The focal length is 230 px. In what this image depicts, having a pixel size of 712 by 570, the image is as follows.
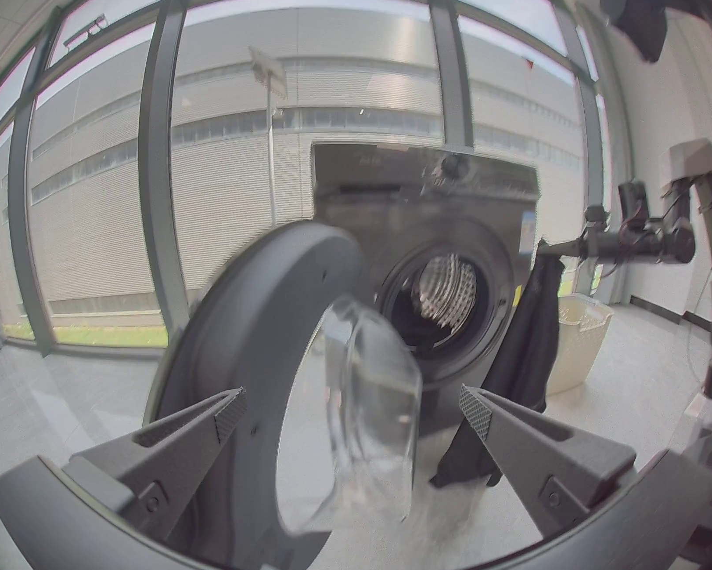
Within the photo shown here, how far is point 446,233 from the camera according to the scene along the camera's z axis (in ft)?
1.568

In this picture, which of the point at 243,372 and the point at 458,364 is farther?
the point at 458,364

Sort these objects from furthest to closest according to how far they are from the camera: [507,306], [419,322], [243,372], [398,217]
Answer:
[419,322], [507,306], [398,217], [243,372]

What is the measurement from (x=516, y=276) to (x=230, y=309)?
673 millimetres

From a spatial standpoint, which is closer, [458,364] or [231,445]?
[231,445]

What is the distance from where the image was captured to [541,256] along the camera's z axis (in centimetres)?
33.5

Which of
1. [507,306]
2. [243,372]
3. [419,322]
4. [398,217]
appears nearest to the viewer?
[243,372]

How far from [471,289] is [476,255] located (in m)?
0.146

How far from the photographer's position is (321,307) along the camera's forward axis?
0.654 ft

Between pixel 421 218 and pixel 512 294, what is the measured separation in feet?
1.202

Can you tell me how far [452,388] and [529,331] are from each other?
0.367 metres

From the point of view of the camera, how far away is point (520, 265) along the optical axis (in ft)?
1.778

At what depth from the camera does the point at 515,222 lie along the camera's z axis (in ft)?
1.628

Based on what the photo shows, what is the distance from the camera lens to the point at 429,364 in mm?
585

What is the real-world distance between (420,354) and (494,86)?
156.7 centimetres

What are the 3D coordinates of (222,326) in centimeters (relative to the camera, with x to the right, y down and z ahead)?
(-6.9, 2.2, 10.7)

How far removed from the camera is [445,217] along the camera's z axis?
1.507 ft

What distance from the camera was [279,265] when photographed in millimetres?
144

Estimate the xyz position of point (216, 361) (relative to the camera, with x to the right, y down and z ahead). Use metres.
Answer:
(-0.069, 0.039, 0.099)

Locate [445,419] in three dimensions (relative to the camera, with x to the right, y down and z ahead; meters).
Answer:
(0.298, 0.448, 0.671)

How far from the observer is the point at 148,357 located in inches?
38.81

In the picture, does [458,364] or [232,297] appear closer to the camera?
[232,297]

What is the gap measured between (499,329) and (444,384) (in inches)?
8.95
